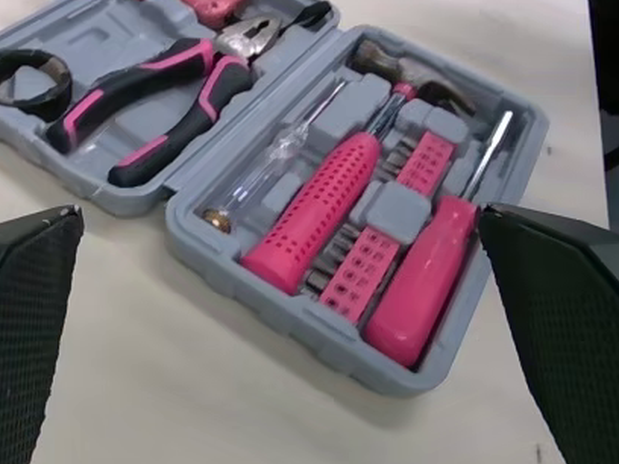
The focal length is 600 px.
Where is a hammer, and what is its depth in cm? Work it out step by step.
Pixel: (369, 58)
Opposite edges: (356, 52), (474, 103)
Span in the image = √((474 − 356)² + (103 − 52)²) = 129 px
Physical span ≈ 7.1 cm
Depth = focal length × physical span / span in the image = 600 × 7.1 / 129 = 33.0 cm
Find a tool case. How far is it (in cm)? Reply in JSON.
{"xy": [100, 28], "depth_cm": 31.5}
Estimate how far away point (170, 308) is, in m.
0.225
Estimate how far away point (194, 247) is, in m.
0.222
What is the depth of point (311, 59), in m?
0.320
